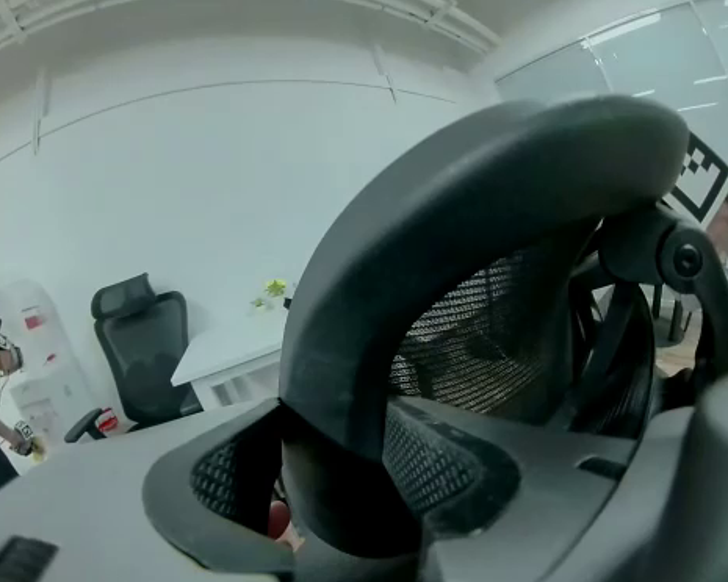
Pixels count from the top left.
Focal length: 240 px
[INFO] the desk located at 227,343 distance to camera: 0.852 metres
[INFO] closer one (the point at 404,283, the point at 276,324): The point at 404,283
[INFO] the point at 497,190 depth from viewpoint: 0.074 metres
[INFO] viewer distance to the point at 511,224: 0.077 metres
